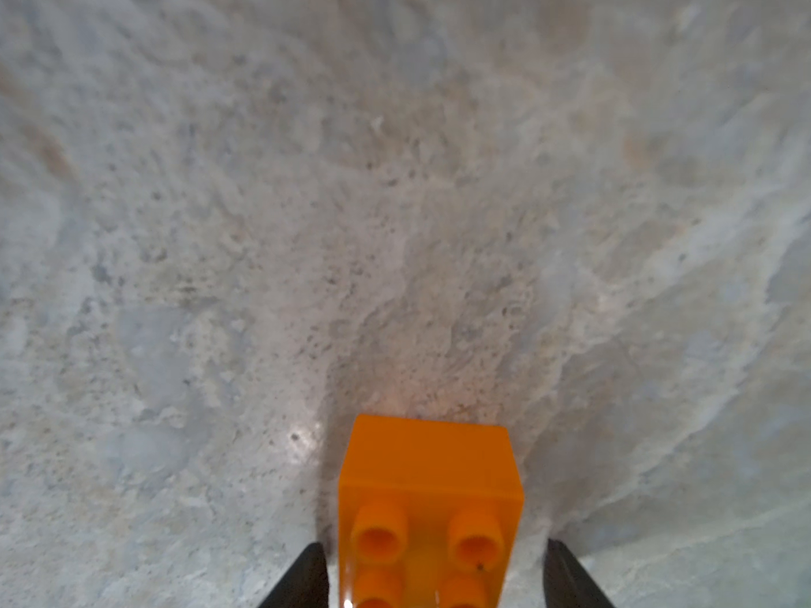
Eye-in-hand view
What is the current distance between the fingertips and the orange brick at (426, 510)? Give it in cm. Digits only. 3.4
